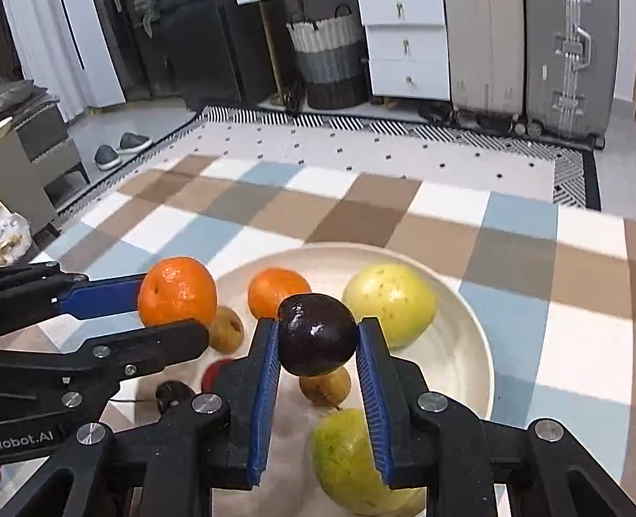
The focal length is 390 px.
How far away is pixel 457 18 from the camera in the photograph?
125.5 centimetres

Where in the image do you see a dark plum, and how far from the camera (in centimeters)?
[318,334], 11.8 centimeters

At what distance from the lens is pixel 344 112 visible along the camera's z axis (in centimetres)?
189.2

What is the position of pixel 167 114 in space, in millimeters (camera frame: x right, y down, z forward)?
(-1057, -995, 2433)

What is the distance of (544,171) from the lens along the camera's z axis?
124.7cm

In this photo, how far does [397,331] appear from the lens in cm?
21.7

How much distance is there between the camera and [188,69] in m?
2.128

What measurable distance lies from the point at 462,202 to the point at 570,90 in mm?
1329

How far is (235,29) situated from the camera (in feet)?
5.889

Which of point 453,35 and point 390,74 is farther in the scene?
point 390,74

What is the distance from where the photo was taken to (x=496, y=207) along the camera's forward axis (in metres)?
0.336

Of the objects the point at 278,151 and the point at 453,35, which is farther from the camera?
the point at 278,151

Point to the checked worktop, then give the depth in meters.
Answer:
(608, 336), 0.213 meters

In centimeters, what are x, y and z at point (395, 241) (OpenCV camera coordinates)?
(6.6, -1.4, 32.6)

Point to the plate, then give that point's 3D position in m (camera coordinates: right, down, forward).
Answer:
(479, 355), at (0.092, 0.057, 0.204)

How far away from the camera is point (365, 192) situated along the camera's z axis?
15.29 inches

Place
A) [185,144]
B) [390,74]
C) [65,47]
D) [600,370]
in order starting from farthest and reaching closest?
[65,47], [185,144], [390,74], [600,370]

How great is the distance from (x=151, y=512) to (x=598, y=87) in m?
1.675

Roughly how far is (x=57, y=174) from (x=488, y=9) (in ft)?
6.907
